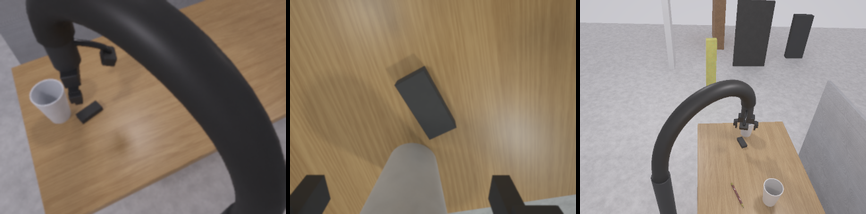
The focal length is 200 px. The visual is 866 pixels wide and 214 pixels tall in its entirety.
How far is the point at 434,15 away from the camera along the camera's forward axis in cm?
17.9

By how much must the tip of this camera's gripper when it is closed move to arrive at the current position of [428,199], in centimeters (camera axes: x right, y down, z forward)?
(1.0, 3.0, 4.8)

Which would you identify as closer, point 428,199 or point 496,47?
point 428,199

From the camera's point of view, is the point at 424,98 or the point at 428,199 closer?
the point at 428,199

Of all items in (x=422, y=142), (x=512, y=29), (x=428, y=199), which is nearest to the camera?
(x=428, y=199)

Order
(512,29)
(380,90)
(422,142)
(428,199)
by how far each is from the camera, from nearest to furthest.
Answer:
1. (428,199)
2. (512,29)
3. (380,90)
4. (422,142)

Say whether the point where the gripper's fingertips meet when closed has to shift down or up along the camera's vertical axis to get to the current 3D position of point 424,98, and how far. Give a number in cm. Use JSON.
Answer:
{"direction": "up", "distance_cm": 5.2}

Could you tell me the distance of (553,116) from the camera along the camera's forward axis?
221 millimetres

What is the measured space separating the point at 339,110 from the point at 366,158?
0.227 ft

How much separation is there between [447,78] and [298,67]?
0.153 meters

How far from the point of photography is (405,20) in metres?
0.181

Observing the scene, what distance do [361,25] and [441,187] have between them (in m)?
0.174

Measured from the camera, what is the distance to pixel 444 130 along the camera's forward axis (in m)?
0.208

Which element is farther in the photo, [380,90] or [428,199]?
[380,90]

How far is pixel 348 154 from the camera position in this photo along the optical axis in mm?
243

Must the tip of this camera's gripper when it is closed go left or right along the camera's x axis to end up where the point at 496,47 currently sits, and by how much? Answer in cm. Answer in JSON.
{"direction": "right", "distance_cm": 7.5}

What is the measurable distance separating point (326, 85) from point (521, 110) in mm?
214

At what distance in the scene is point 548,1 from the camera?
0.572ft

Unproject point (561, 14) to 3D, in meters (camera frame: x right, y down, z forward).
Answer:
(0.118, -0.085, 0.178)

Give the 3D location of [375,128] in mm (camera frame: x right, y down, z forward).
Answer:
(-68, 26, 228)

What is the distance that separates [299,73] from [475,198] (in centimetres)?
26.6

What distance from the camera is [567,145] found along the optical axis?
23.7 centimetres

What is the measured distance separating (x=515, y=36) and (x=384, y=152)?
19.4 cm

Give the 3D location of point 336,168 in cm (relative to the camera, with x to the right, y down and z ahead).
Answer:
(-12.4, 7.9, 25.2)

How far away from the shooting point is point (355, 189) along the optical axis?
0.877ft

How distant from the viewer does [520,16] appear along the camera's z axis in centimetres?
17.9

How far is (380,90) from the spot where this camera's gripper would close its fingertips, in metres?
0.125
